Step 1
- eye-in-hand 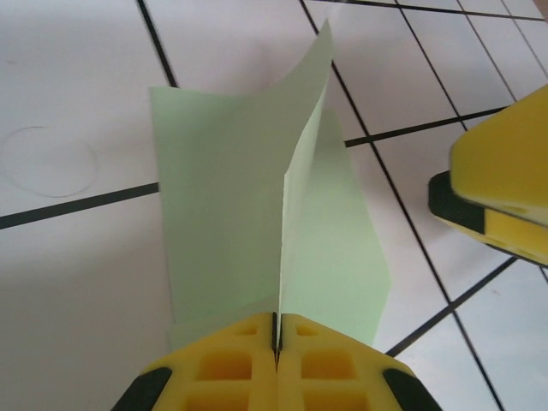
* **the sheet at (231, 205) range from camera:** 13.8 centimetres
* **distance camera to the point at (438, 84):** 24.7 centimetres
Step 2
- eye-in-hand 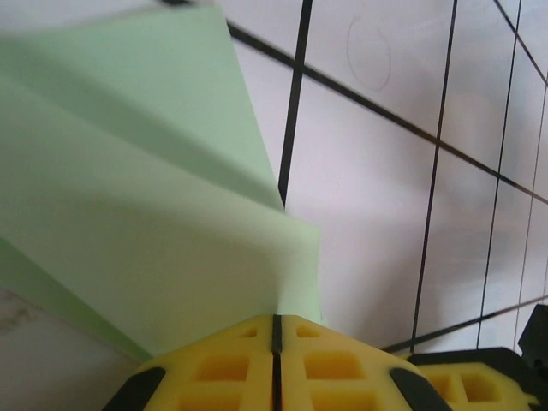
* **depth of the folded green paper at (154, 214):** 7.7 centimetres
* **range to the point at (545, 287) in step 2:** 37.0 centimetres
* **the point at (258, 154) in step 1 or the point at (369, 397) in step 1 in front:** the point at (369, 397) in step 1
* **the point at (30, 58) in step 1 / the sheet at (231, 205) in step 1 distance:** 9.1 centimetres
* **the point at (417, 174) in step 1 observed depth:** 20.1 centimetres
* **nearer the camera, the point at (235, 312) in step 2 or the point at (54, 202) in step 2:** the point at (54, 202) in step 2
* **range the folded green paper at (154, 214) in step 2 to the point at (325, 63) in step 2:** 7.3 centimetres
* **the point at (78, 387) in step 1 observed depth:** 9.8 centimetres
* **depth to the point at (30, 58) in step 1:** 12.3 centimetres
